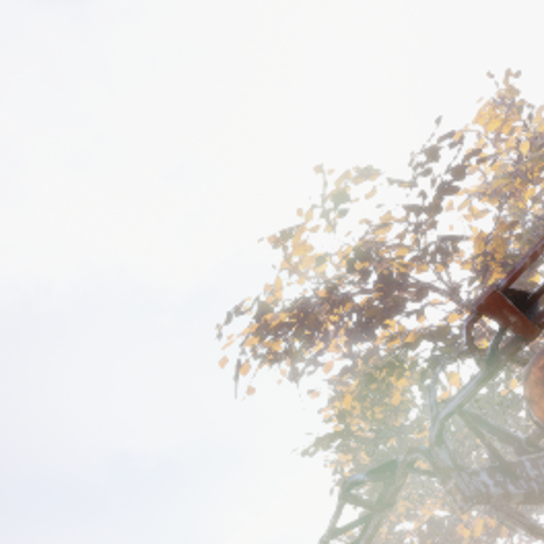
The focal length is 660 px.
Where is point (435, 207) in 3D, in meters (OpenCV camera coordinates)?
(7.79, -2.91, 30.90)

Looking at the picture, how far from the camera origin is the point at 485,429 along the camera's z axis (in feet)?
9.27

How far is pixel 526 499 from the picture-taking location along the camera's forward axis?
1.98 meters

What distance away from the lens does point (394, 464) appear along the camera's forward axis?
247 centimetres

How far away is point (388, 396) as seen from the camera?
59.2 meters

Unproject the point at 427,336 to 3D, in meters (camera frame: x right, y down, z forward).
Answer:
(8.16, 3.49, 33.63)

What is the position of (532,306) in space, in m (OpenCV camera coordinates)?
(0.81, 0.11, 1.99)

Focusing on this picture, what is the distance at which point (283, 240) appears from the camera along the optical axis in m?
34.0

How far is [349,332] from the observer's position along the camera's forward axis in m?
32.0

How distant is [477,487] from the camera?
1925 millimetres

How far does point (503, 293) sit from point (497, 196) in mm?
39216

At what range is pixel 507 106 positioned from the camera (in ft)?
173

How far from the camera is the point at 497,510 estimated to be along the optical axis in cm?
239
